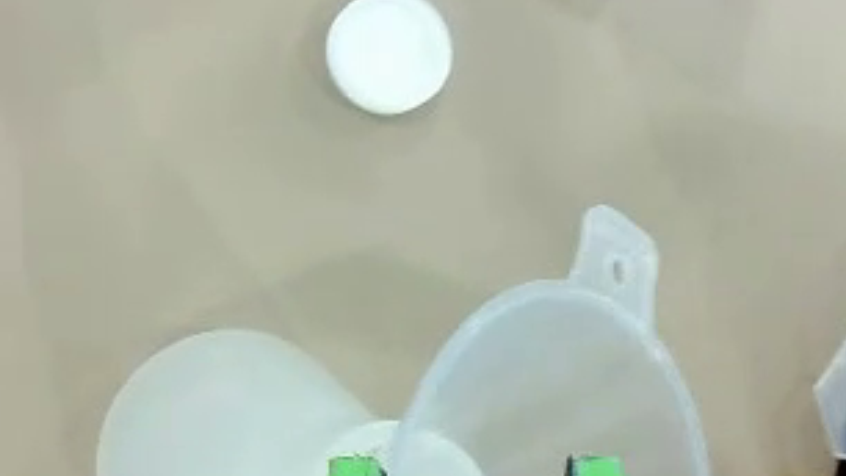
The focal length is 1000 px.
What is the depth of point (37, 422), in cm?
34.5
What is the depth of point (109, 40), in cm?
37.2
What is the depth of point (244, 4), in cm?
39.8
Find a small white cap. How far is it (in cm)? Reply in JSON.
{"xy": [391, 56], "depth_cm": 41.8}
